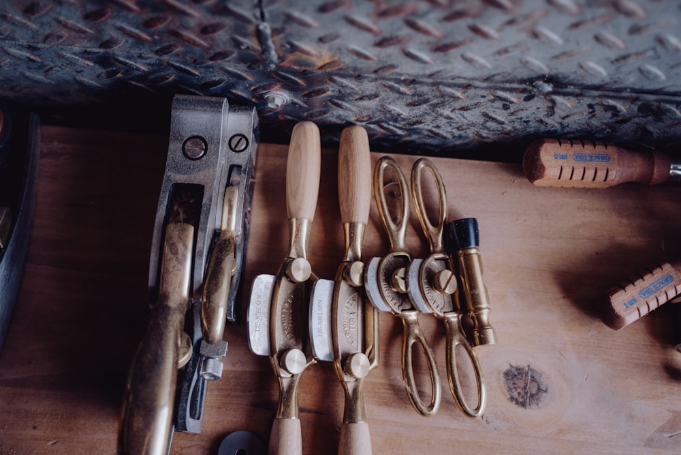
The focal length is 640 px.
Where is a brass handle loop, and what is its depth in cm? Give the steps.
Position in the image: (408, 364)
Endpoints: (407, 311), (429, 415)
Span in the image = √((429 - 407)² + (415 - 311)²) = 106 px
True span ≈ 6.6 cm
Distance from the camera = focal length · true span / span in the image = 640 · 6.6 / 106 = 39.8 cm
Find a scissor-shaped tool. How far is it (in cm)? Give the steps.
Position in the image: (395, 283)
Endpoints: (381, 158), (423, 414)
Span in the image = √((423 - 381)² + (414 - 158)²) = 259 px
True span ≈ 16.3 cm
Distance from the camera = focal length · true span / span in the image = 640 · 16.3 / 259 = 40.3 cm
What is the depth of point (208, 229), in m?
0.382
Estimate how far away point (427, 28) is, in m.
0.344
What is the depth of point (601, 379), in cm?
41.4
